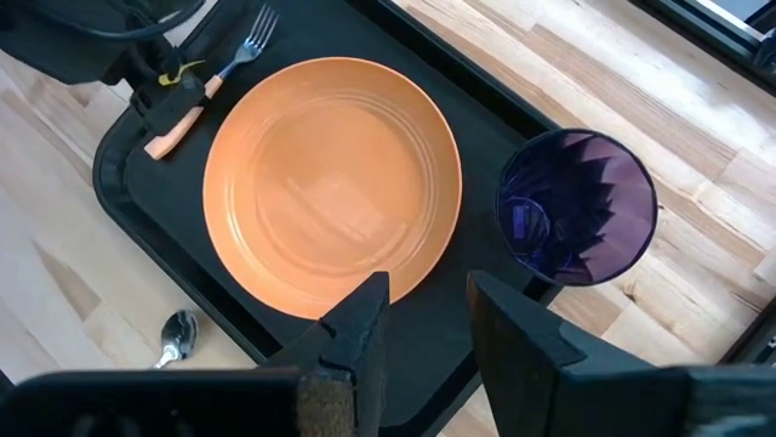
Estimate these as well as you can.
Moving straight along its axis, the tool tip reaches the level of the fork after 38 cm.
In the wrist camera view, aligning the jaws with the fork takes a move of 16 cm left and 11 cm up.
To reach the spoon, the hand has to go left.
The separation between the fingertips and the plate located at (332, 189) measures 30 cm.
Only counting the approach direction, the spoon is forward of the fingertip plane by 23 cm.
The tray located at (149, 189) is at a depth of 43 cm.
